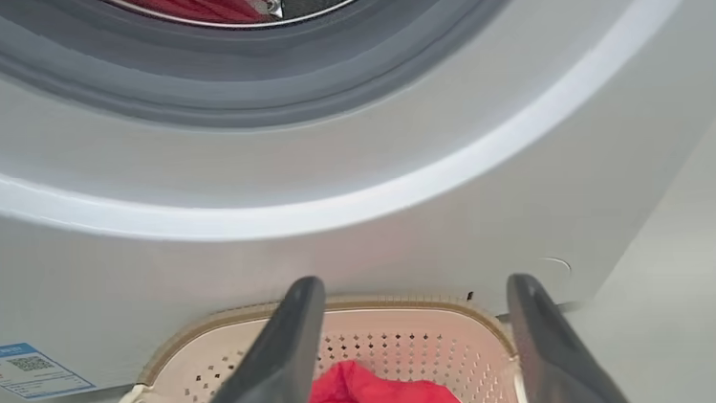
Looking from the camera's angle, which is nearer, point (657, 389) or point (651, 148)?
point (651, 148)

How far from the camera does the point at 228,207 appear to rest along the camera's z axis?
0.310 meters

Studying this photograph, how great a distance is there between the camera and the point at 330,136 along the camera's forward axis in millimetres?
279

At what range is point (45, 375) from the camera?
1.351 ft

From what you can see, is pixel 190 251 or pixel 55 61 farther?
pixel 190 251

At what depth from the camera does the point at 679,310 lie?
0.490 meters

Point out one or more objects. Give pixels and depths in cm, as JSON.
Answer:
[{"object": "grey gasket", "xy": [226, 78], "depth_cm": 26.4}]

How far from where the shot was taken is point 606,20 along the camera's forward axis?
0.241 metres

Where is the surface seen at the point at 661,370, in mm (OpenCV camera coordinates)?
(309, 174, 448)

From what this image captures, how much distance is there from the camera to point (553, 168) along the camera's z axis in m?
0.304

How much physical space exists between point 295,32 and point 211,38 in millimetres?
49

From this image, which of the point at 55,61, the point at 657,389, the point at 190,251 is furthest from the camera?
the point at 657,389

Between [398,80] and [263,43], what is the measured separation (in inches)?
3.31

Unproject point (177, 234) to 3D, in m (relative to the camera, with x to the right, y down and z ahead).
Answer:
(-0.110, 0.021, 0.303)

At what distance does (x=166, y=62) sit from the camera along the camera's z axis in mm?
262

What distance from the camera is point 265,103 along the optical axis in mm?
258

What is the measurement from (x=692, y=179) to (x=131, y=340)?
2.314ft

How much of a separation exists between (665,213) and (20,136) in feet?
2.174
